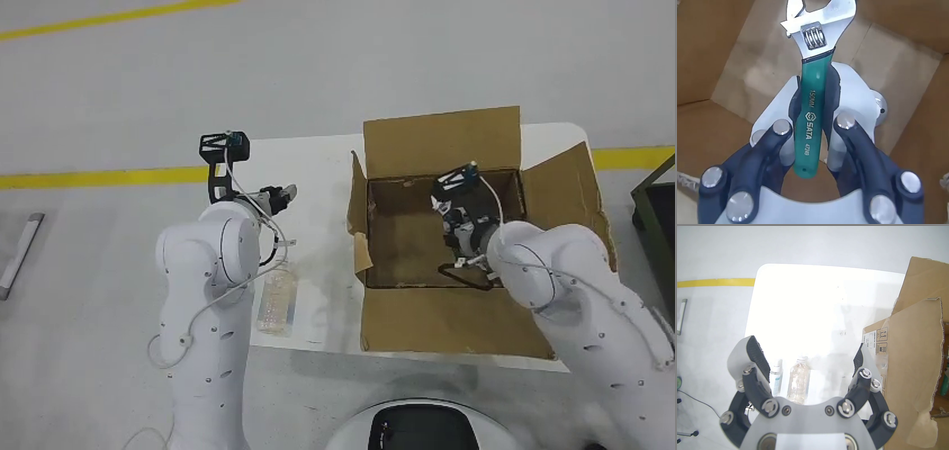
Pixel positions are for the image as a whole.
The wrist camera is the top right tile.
The spot at (855, 171) sits 79mm from the camera.
From where the picture was taken, the wrench at (817, 36) is about 110mm away.
Between the spot at (860, 196) and the spot at (689, 114), the one more in the foreground is the spot at (860, 196).
Judging by eye, the spot at (905, 107) is 276mm from the camera.
